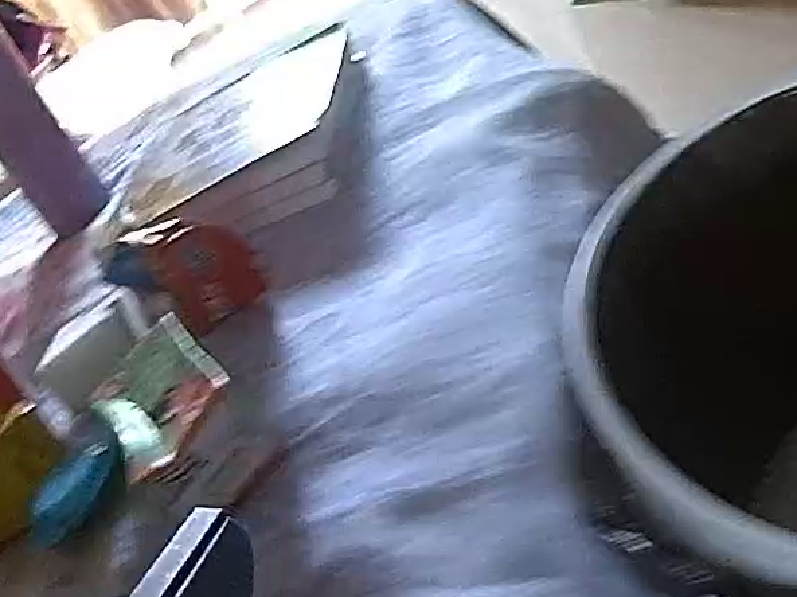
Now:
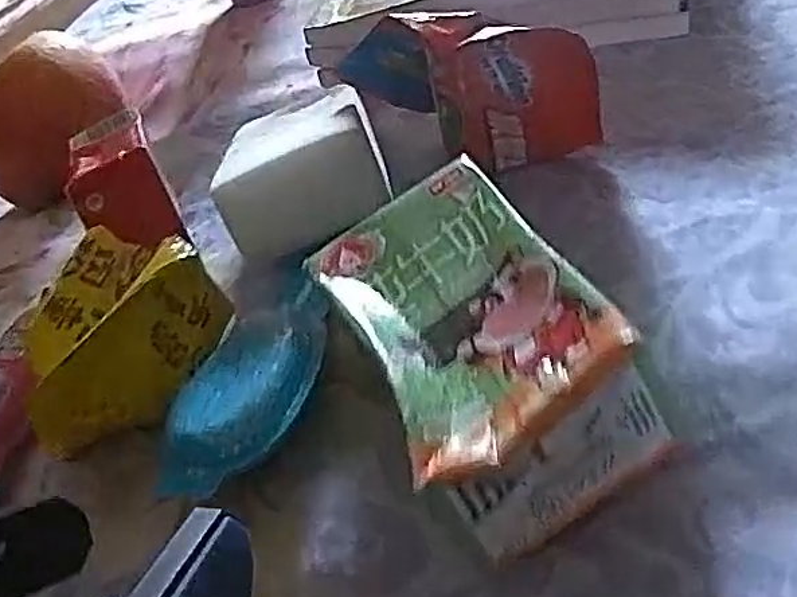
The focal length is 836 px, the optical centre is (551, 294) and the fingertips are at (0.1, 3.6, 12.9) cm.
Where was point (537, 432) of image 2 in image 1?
[185, 447]
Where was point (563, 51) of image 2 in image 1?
[224, 235]
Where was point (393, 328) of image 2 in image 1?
[129, 419]
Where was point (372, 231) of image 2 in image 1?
[123, 370]
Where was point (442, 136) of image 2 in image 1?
[175, 306]
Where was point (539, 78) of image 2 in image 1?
[219, 256]
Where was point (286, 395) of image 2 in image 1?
[94, 476]
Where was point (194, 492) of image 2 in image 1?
[50, 543]
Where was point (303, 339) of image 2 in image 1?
[103, 447]
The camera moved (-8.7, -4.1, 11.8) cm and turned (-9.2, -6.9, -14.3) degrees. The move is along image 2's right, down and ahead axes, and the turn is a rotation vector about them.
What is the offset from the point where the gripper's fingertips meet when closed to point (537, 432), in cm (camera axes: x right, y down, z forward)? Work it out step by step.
Same point in image 1: (185, 447)
Lens distortion: too large to triangulate
Depth ≈ 14.2 cm
Right of the camera = (x − centre x) × depth ÷ focal length = (537 − 551) × 14.2 ÷ 836 = -0.2 cm
Down from the camera = (y − centre y) × depth ÷ focal length = (432 − 294) × 14.2 ÷ 836 = 2.3 cm
Offset = (right, down, depth) − fingertips = (-0.2, 2.3, 14.2) − (0.1, 3.6, 12.9) = (-0.3, -1.3, 1.3) cm
Between the fingers? no
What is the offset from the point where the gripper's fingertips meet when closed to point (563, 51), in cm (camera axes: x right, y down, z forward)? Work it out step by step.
Same point in image 1: (224, 235)
Lens distortion: too large to triangulate
Depth ≈ 22.8 cm
Right of the camera ≈ 0.3 cm
Down from the camera ≈ -6.8 cm
Offset = (right, down, depth) − fingertips = (0.3, -6.8, 22.8) − (0.1, 3.6, 12.9) = (0.2, -10.4, 9.9) cm
Between the fingers? no
